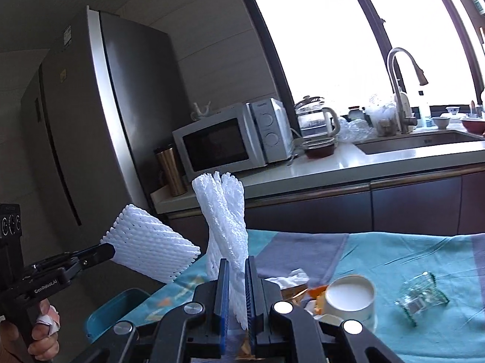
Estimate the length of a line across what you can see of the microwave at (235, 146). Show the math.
Actual size ≈ 24.7 cm
Endpoints: (225, 108), (242, 170)
Size in the image = √((242 - 225)² + (170 - 108)²) = 64 px
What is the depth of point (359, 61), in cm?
91.0
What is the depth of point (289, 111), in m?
1.133
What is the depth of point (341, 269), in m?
0.332
